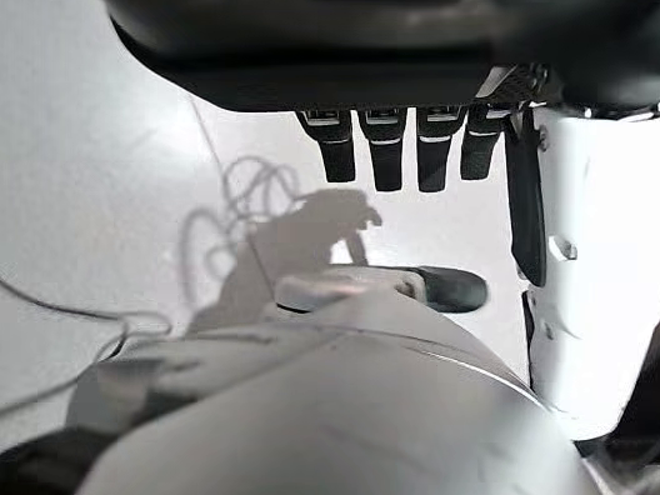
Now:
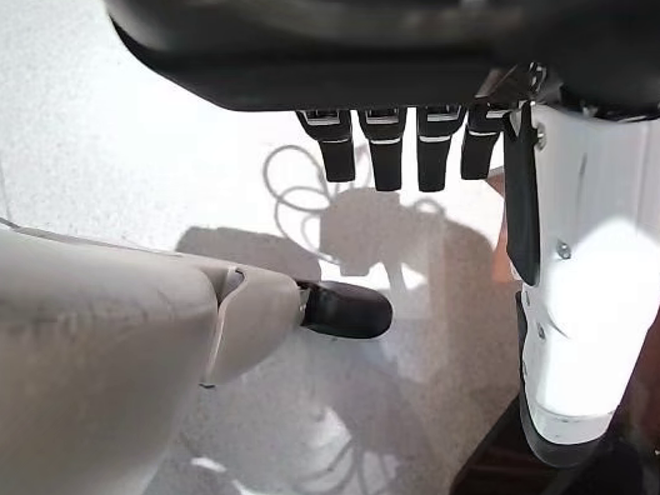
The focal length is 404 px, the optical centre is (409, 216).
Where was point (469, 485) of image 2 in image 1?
[655, 396]
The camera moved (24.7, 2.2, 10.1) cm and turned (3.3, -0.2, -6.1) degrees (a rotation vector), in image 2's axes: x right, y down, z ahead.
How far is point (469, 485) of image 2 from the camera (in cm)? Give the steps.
Match in image 1: (655, 396)
Lens distortion: small
Without the rotation = (655, 396) rotated by (-3.3, 0.2, 6.1) degrees = (642, 451)
Disparity in x = 642 - 469 = 173 px
Pixels from centre = 642 - 409 = 233 px
Depth = (focal length * move right - pixels from centre * move ahead) / disparity = (404 * 24.7 - 233 * 10.1) / 173 = (9978.8 - 2353.3) / 173 = 7625.5 / 173 = 44.1 cm
